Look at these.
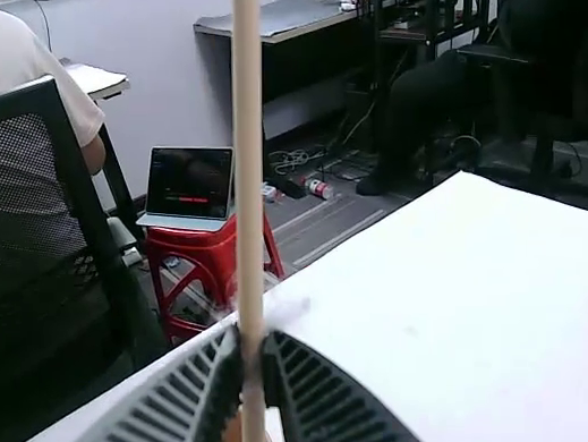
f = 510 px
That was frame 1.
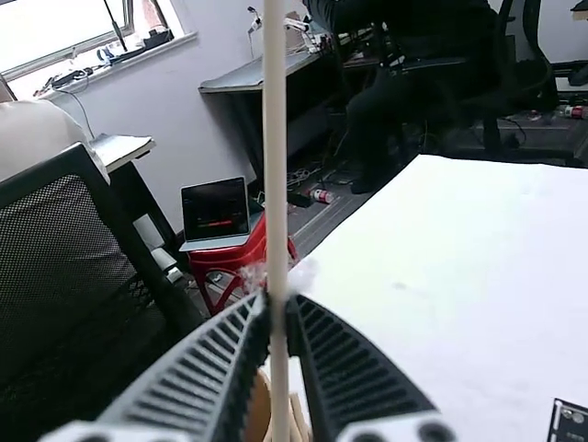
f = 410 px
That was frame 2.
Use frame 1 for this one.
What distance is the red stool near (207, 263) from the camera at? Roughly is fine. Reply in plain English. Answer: 133 centimeters.
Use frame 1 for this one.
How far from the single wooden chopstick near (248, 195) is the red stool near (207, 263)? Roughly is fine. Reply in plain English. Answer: They're about 123 centimeters apart.
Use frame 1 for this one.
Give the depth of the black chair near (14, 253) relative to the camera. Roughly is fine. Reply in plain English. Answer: The black chair near (14, 253) sits about 68 centimeters away.
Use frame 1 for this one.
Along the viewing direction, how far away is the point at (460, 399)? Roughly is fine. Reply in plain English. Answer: It's roughly 43 centimeters from the lens.
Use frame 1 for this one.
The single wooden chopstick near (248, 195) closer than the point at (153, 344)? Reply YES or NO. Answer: YES
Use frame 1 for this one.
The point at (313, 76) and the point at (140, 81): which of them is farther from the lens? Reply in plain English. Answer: The farther one is the point at (313, 76).
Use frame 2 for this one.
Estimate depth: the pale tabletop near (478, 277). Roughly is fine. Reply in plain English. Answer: 47 centimeters from the camera.
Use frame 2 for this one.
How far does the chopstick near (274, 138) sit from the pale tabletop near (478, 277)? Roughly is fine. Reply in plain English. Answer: They're about 42 centimeters apart.
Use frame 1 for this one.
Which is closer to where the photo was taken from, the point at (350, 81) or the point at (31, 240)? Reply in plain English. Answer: Looks like the point at (31, 240).
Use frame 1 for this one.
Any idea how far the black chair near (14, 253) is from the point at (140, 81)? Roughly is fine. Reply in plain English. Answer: Just about 150 centimeters.
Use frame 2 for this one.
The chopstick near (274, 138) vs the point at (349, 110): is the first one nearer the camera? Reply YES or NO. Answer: YES
